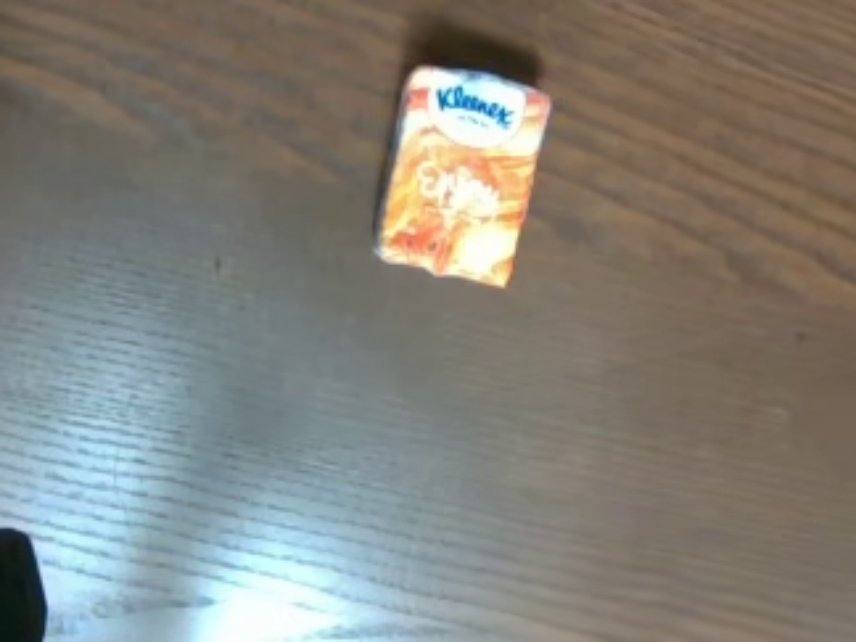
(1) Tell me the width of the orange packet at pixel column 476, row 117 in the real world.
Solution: 5.3 cm
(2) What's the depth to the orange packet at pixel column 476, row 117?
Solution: Maybe 31.1 cm.
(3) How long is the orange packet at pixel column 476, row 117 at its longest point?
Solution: I'd say 7.5 cm.
